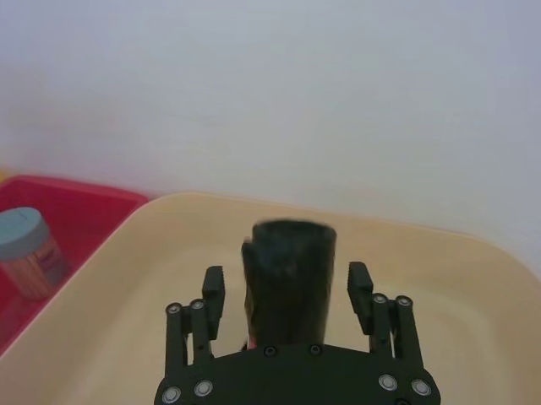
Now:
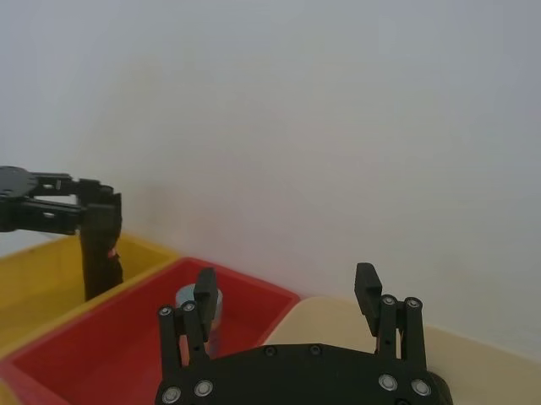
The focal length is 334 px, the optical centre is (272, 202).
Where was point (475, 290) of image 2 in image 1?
[345, 164]
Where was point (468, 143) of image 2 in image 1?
out of view
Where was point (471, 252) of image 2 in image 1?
[335, 122]
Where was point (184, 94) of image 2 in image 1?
out of view
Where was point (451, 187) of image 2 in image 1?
[301, 42]
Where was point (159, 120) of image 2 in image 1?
out of view
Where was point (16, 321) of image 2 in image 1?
out of view
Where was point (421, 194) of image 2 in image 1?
[270, 56]
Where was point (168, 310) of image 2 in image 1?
on the gripper
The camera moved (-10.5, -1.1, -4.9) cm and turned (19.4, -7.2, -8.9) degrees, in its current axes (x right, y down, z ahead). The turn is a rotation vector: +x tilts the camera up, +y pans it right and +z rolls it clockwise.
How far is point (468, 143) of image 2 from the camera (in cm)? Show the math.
Same point in image 1: out of view, so can't triangulate
Depth: about 29.7 cm
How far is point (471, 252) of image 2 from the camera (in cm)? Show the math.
Same point in image 1: (335, 122)
Lens distortion: small
With the camera's turn undone = (335, 122) rotated by (-19.4, 7.2, 8.9) degrees = (381, 250)
Shift in x = 381 - 471 = -90 px
Pixels from centre = 381 - 272 = 109 px
Depth = (focal length * move right - pixels from centre * move ahead) / shift = (334 * (-10.5) - 109 * (-4.9)) / (-90) = (-3507 - (-534.1)) / (-90) = -2972.9 / (-90) = 33.0 cm
